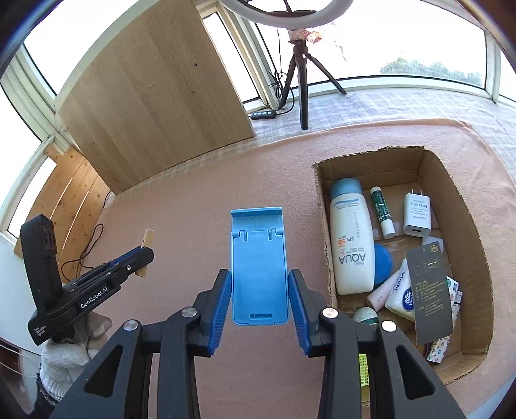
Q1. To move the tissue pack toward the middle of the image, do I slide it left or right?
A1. left

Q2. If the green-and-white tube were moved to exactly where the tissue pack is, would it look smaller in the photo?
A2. no

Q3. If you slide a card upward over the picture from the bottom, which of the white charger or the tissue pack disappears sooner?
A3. the tissue pack

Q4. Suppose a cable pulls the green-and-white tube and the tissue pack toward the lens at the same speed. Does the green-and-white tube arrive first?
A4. no

